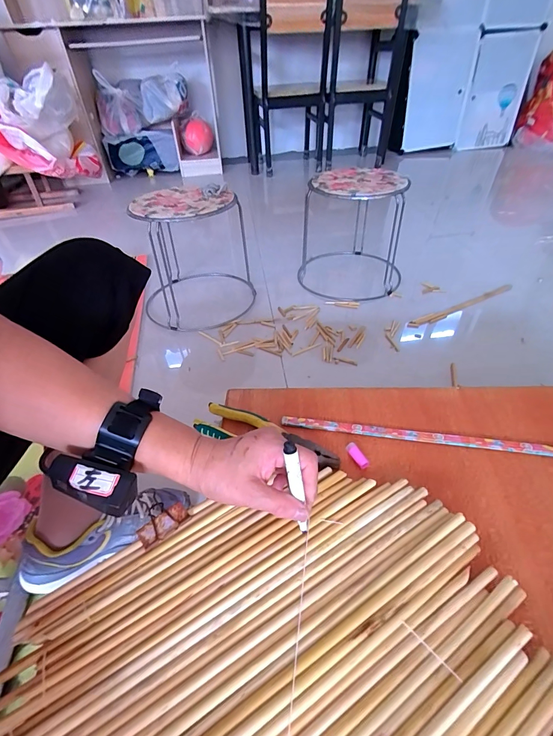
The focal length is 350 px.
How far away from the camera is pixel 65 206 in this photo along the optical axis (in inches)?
78.48

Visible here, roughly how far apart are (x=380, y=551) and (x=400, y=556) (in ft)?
0.056

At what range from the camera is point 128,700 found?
10.31 inches

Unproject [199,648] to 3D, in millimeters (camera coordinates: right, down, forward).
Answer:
(-63, 227, 282)

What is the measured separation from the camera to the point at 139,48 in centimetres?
211.2

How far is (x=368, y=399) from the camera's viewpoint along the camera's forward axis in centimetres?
48.6

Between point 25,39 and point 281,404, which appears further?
point 25,39

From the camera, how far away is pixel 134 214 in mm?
895

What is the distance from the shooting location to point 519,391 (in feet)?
1.579

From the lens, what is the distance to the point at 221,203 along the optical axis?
3.014 ft

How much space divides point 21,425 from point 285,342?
2.397ft

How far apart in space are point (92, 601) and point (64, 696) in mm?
61

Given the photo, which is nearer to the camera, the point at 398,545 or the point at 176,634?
the point at 176,634

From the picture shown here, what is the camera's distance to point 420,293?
1177 millimetres

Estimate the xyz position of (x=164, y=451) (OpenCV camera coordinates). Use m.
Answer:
(-0.100, 0.075, 0.313)

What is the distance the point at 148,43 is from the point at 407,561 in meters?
2.924

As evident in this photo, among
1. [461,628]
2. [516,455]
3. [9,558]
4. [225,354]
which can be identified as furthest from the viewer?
[225,354]

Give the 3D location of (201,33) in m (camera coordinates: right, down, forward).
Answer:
(-0.455, -2.018, 2.099)

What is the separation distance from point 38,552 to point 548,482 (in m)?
0.656

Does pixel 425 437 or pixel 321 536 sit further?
pixel 425 437

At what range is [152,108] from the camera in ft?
7.461

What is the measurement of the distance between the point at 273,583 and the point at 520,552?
243 millimetres

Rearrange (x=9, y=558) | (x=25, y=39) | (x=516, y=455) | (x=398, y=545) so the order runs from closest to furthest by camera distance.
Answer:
(x=398, y=545), (x=516, y=455), (x=9, y=558), (x=25, y=39)
